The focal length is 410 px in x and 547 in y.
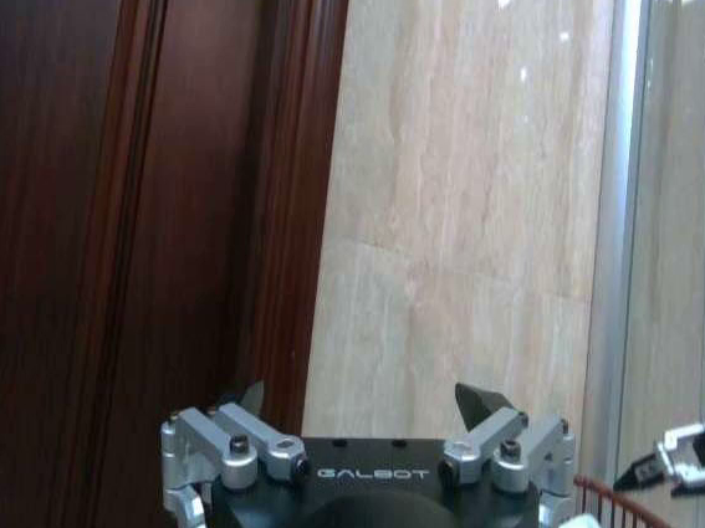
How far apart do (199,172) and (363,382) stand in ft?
0.883

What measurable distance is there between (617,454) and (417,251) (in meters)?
0.386

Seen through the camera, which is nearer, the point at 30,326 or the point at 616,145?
the point at 30,326

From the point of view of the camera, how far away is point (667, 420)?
0.574 m

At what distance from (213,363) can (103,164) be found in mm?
207

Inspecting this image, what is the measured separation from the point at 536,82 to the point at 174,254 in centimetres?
52.6

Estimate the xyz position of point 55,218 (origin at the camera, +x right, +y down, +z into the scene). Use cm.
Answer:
(-31.2, -3.6, 42.2)

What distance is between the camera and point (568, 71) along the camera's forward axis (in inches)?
24.74

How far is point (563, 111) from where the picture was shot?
623 millimetres

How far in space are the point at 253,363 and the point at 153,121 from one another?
241 millimetres

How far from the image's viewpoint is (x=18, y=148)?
408mm

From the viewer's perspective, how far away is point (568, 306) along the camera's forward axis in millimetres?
622

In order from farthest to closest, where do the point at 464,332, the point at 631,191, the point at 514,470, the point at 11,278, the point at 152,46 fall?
the point at 631,191 > the point at 464,332 > the point at 152,46 > the point at 11,278 > the point at 514,470

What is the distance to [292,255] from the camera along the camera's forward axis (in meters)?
0.425

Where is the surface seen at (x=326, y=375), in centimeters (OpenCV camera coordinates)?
(-2.7, 9.3, 45.2)

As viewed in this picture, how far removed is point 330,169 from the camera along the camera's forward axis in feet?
1.459

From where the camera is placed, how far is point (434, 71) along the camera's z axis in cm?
52.1

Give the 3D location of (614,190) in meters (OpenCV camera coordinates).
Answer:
(0.408, -0.085, 0.642)

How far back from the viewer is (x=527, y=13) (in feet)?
1.946

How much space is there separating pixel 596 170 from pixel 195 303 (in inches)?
24.17

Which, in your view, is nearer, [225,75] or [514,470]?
[514,470]

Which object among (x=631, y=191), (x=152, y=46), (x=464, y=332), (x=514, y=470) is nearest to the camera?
(x=514, y=470)
